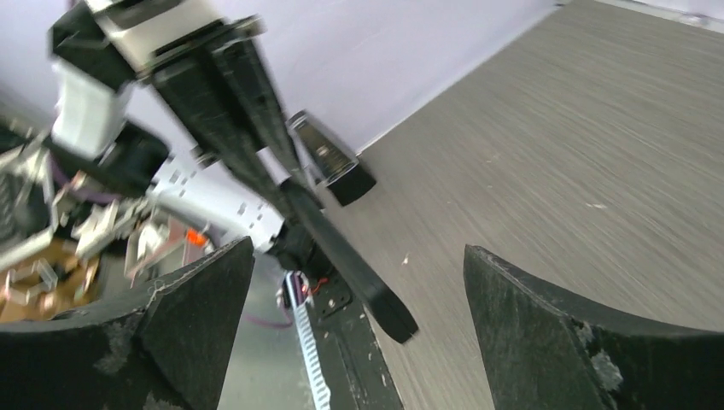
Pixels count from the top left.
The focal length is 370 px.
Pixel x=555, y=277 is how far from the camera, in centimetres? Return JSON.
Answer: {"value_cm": 48.9}
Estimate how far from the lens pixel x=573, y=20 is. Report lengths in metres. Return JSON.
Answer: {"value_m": 0.746}
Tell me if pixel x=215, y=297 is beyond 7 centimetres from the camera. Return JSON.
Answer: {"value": true}
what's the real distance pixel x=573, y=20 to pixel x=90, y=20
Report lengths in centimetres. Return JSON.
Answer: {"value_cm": 82.4}
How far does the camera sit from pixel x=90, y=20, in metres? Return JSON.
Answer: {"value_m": 0.281}
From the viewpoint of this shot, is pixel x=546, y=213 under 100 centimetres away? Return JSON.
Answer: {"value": true}
